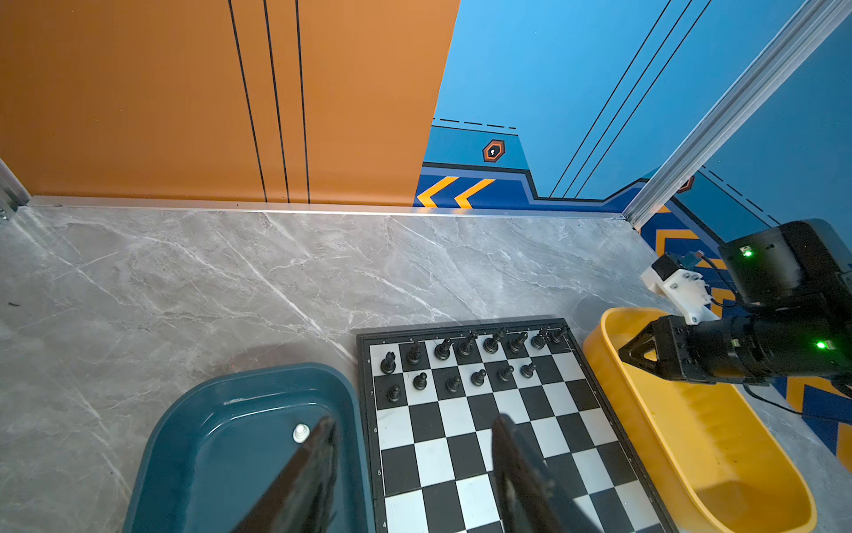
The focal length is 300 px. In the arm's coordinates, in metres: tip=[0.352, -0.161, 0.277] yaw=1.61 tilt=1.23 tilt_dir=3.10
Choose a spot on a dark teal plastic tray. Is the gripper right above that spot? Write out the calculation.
Dark teal plastic tray: pixel (258, 373)
Where the gripper would land: (352, 516)
Offset right in the image ≈ -0.103 m
Offset up in the image ≈ 0.095 m
Image right, in the arm's axes = (cos(yaw), sin(yaw)) = (cos(1.61), sin(1.61)) = (-0.039, 0.999)
Image up, in the arm's axes = (-sin(yaw), cos(yaw)) = (-0.999, -0.039)
Move = offset right × image right + offset up × image up = -0.103 × (-0.039, 0.999) + 0.095 × (-0.999, -0.039) = (-0.091, -0.107) m
New position = tip + move = (0.352, -0.161) + (-0.091, -0.107) = (0.261, -0.268) m
Distance to move = √((-0.091)² + (-0.107)²) = 0.140 m
Lined up (within 0.02 m)? 0.140 ≥ 0.02, so no
